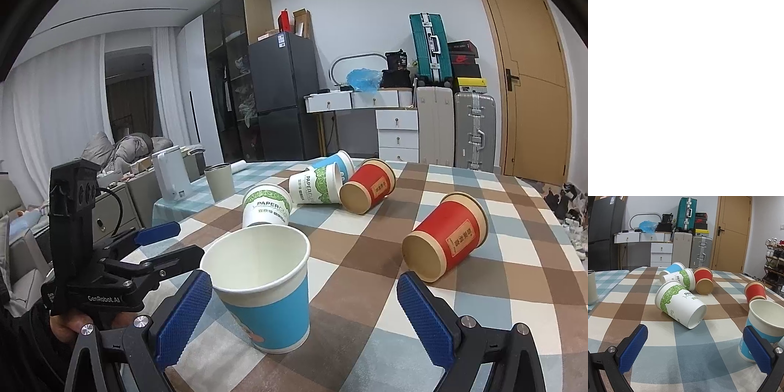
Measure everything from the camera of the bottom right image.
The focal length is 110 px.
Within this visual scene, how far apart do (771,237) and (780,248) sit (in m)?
0.587

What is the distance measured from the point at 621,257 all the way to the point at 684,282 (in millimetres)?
2395

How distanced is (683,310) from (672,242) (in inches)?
74.37

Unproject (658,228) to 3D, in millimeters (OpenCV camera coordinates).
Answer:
(-551, -1270, 1919)

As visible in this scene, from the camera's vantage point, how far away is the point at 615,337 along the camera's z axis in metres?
0.187

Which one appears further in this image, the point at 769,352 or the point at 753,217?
the point at 753,217

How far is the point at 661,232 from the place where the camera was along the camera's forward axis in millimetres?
1926

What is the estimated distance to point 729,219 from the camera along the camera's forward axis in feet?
7.239

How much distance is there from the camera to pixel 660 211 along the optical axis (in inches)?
72.11

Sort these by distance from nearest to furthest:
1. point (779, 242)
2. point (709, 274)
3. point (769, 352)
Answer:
1. point (769, 352)
2. point (709, 274)
3. point (779, 242)

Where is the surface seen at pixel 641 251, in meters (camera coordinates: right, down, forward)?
(-0.954, -0.889, 2.147)

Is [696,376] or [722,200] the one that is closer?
[696,376]

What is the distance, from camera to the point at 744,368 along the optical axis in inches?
5.71

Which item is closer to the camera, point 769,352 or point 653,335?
point 769,352

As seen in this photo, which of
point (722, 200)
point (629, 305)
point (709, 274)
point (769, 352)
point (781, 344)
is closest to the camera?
point (769, 352)

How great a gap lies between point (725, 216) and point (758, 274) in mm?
1645

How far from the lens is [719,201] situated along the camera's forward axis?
6.482 feet

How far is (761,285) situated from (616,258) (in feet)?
7.742

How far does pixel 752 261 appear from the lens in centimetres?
254.5

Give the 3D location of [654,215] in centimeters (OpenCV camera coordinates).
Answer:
(-66.5, -156.5, 184.0)

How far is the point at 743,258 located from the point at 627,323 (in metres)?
3.153

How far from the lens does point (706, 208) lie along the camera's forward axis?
2047mm

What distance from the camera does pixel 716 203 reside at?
6.559 feet
